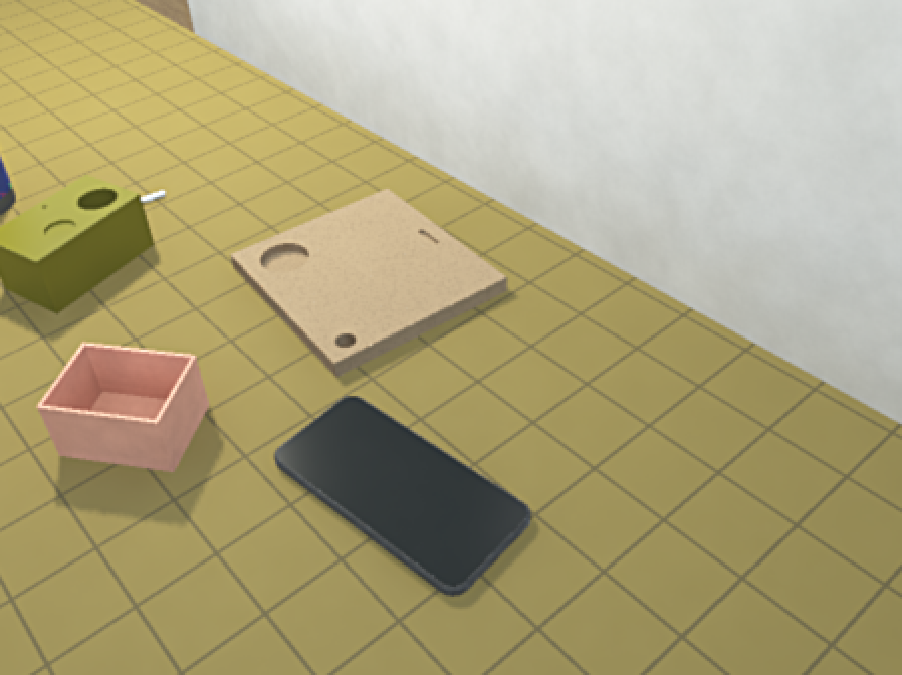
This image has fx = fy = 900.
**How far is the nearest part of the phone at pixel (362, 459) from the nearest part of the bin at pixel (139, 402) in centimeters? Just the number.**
6

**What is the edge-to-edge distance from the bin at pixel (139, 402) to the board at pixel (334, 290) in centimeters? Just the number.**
8

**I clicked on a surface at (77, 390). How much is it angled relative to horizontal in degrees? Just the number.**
90

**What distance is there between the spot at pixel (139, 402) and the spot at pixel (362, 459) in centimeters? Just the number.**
17

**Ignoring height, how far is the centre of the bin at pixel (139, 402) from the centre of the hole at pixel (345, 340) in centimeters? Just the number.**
16

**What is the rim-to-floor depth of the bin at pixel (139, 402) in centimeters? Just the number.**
4

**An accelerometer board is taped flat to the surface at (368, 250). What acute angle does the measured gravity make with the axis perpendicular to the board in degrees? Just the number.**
0

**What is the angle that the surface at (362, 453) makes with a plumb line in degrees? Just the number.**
90

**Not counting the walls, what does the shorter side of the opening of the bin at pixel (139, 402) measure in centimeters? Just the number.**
6

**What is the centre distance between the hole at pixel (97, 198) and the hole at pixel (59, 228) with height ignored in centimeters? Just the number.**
5

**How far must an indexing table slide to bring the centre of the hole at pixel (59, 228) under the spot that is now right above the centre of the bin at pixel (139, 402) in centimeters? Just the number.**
19

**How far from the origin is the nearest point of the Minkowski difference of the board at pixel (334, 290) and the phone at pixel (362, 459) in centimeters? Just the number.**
3

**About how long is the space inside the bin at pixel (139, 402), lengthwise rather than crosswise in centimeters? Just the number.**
8

